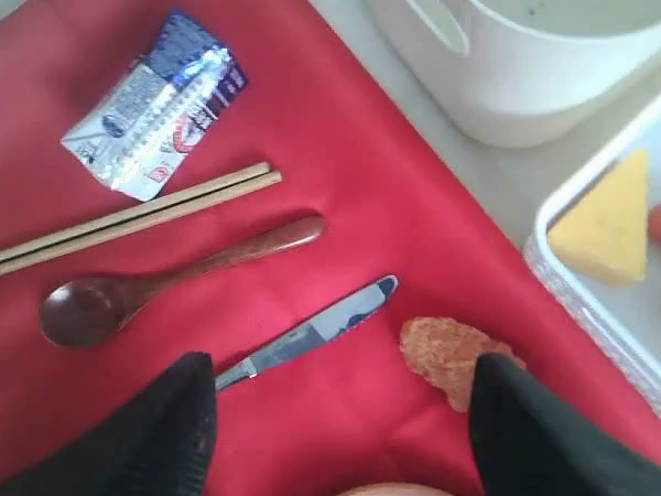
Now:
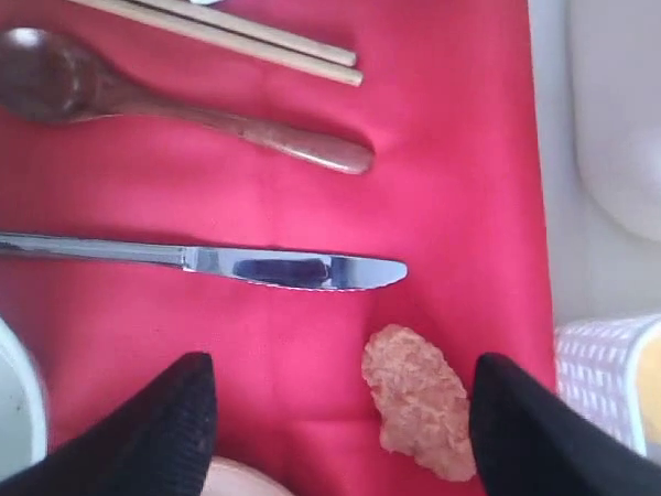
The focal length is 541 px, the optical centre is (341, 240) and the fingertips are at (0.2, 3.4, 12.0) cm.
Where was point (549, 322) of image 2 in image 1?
[510, 247]
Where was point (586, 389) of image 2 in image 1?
[551, 278]
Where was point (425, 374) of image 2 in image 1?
[450, 341]
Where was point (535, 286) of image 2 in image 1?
[483, 228]
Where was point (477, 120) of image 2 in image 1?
[372, 147]
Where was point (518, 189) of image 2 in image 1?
[428, 172]
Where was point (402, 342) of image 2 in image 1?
[419, 329]
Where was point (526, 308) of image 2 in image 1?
[487, 248]
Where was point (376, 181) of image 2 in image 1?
[335, 232]
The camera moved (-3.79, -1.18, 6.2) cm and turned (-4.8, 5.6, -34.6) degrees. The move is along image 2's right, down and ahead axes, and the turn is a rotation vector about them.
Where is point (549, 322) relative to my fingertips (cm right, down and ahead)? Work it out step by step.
In image 1: (510, 247)
Lens distortion: small
With the camera's turn undone = (510, 247) rotated by (4.8, -5.6, 34.6) degrees = (436, 282)
Parallax in x = 436 - 549 = -113 px
Pixels from centre = 436 - 341 = 95 px
Depth = (focal length * move right - pixels from centre * move ahead) / parallax = (541 * (-3.79) - 95 * 6.2) / (-113) = (-2050.39 - 589) / (-113) = -2639.39 / (-113) = 23.4 cm
Right of the camera = (x - centre x) * depth / focal length = (549 - 341) * 23.4 / 541 = 9.0 cm
Down from the camera = (y - centre y) * depth / focal length = (322 - 240) * 23.4 / 541 = 3.5 cm
Offset = (right, down, depth) - fingertips = (9.0, 3.5, 23.4) - (0.2, 3.4, 12.0) = (8.8, 0.1, 11.4) cm
Between the fingers? no
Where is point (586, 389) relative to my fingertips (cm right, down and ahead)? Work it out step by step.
In image 1: (551, 278)
Lens distortion: small
With the camera's turn undone = (551, 278) rotated by (4.8, -5.6, 34.6) degrees = (451, 328)
Parallax in x = 451 - 586 = -135 px
Pixels from centre = 451 - 341 = 110 px
Depth = (focal length * move right - pixels from centre * move ahead) / parallax = (541 * (-3.79) - 110 * 6.2) / (-135) = (-2050.39 - 682) / (-135) = -2732.39 / (-135) = 20.2 cm
Right of the camera = (x - centre x) * depth / focal length = (586 - 341) * 20.2 / 541 = 9.1 cm
Down from the camera = (y - centre y) * depth / focal length = (389 - 240) * 20.2 / 541 = 5.6 cm
Offset = (right, down, depth) - fingertips = (9.1, 5.6, 20.2) - (0.2, 3.4, 12.0) = (8.9, 2.2, 8.2) cm
Between the fingers? no
